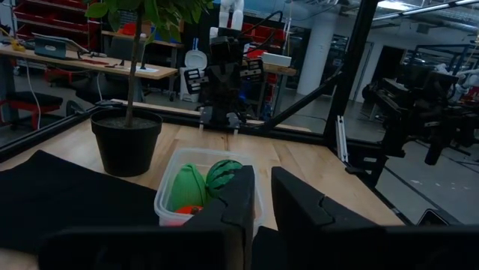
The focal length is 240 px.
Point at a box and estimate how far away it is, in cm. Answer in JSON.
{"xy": [203, 157], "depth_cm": 41.1}
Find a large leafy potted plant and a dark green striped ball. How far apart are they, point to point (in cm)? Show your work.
Large leafy potted plant: at (118, 130), depth ≈ 39.9 cm
Dark green striped ball: at (221, 172), depth ≈ 32.4 cm
Difference in the image plane ≈ 18.6 cm
Depth difference = 39.9 − 32.4 = 7.5 cm
Straight-line distance = √(difference in the image plane² + depth difference²) = √(18.6² + 7.5²) = 20.1 cm
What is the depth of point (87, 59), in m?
2.267
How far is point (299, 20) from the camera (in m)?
4.971
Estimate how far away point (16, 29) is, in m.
3.916
